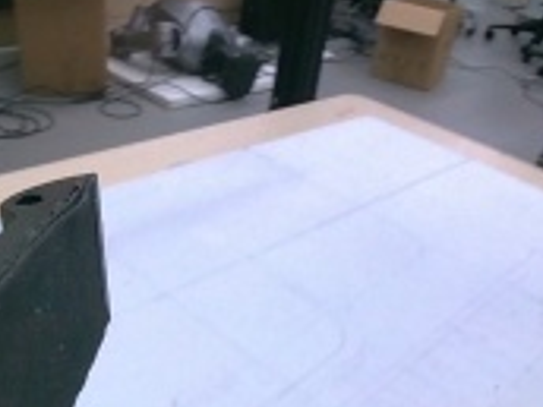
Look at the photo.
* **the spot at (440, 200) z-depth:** 0.59 metres
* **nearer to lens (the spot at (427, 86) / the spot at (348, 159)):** the spot at (348, 159)
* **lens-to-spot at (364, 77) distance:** 3.04 metres
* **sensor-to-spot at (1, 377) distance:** 0.07 metres
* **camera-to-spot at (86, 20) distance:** 2.22 metres
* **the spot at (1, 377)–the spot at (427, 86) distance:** 3.06 metres
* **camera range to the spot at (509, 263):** 0.51 metres
